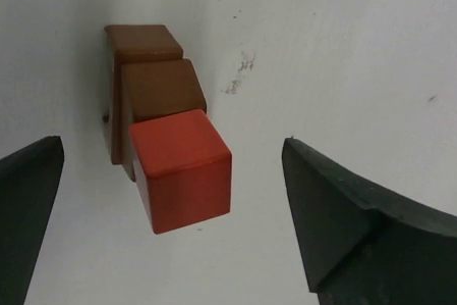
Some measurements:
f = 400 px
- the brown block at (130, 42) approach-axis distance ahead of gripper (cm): 4.5
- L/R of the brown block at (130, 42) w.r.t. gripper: left
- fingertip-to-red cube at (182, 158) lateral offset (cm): right 0.5
